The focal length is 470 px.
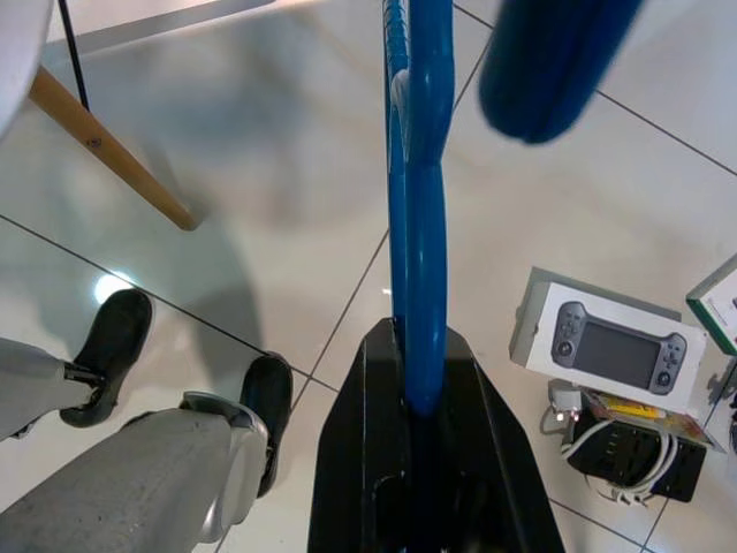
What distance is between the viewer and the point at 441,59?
0.062 meters

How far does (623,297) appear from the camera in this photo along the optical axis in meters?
0.664

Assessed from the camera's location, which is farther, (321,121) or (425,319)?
(321,121)

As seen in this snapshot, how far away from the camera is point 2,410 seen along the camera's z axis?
40.1 centimetres

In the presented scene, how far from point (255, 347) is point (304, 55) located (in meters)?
0.394

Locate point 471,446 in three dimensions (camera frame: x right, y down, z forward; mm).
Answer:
(14, 24, 64)

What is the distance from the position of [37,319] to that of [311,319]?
35.4 cm

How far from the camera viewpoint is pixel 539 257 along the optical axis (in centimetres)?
65.4

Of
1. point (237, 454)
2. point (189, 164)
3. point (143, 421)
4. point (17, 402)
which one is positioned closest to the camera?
point (143, 421)

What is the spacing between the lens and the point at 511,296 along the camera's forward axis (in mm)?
649

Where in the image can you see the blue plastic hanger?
(412, 173)

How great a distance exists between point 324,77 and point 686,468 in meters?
0.713

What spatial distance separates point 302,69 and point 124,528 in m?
0.572

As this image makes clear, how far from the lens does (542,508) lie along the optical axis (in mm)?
61

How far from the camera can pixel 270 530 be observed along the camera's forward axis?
62.9 centimetres

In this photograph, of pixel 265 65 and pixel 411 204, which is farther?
pixel 265 65

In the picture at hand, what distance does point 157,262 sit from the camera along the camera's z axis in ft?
2.035

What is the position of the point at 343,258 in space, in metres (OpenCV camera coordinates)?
(-0.039, -0.014, 0.638)
